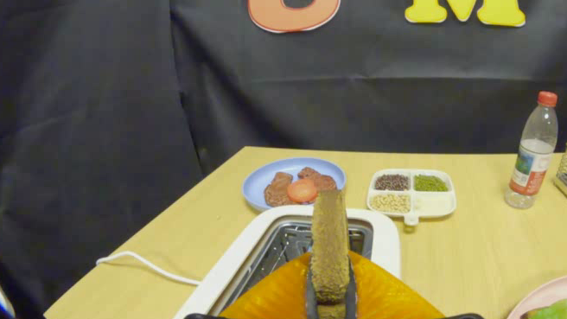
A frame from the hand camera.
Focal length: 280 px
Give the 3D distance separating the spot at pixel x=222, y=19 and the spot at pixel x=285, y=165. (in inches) 21.3 in
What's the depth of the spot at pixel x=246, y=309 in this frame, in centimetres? 9.1 cm
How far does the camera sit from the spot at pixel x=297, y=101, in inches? 31.2 in
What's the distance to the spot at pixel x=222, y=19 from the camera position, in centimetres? 73.2 cm
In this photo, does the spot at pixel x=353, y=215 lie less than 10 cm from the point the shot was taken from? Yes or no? no
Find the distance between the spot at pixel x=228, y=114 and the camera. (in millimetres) 872 mm
